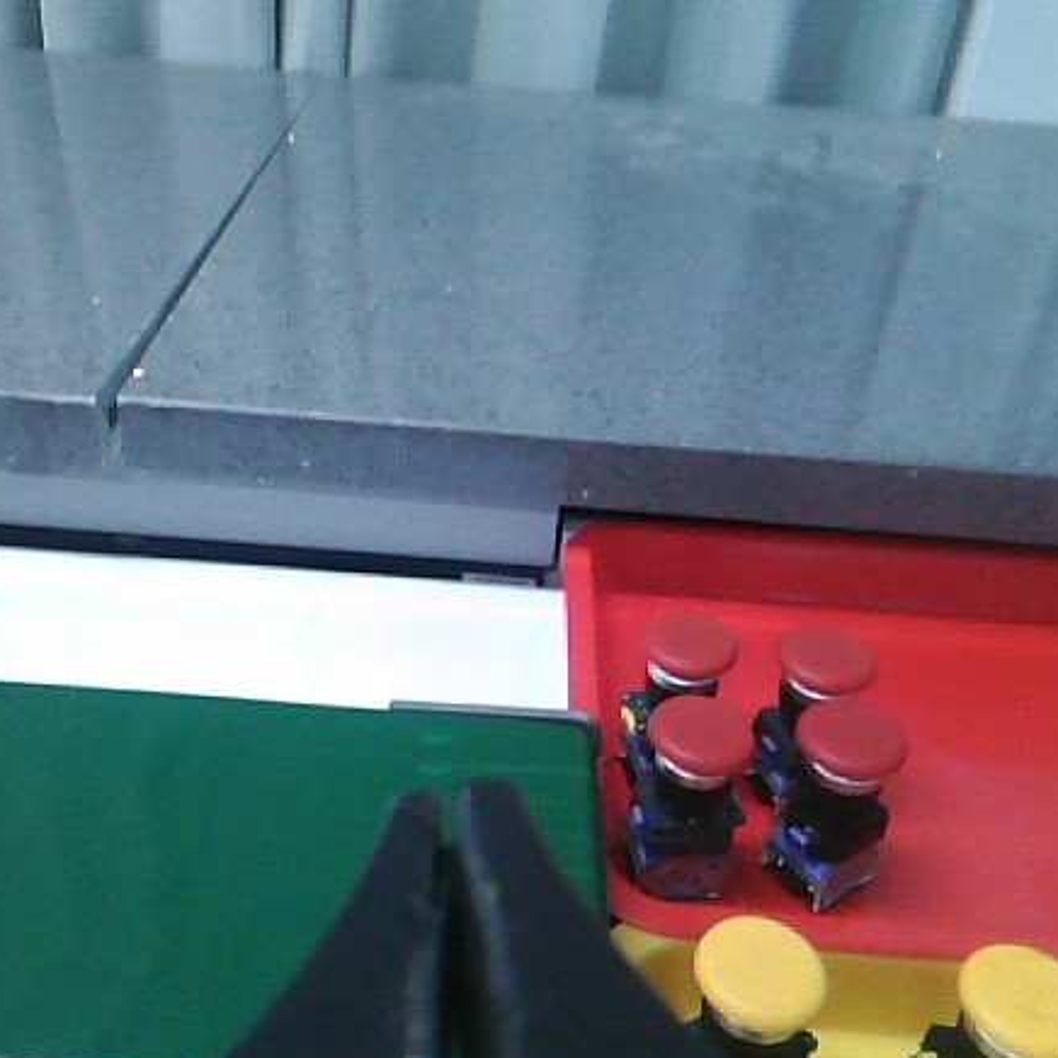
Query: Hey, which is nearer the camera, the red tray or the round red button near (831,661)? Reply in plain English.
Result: Of the red tray and the round red button near (831,661), the one in front from the camera's view is the round red button.
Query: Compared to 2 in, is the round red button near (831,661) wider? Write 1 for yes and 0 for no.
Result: 0
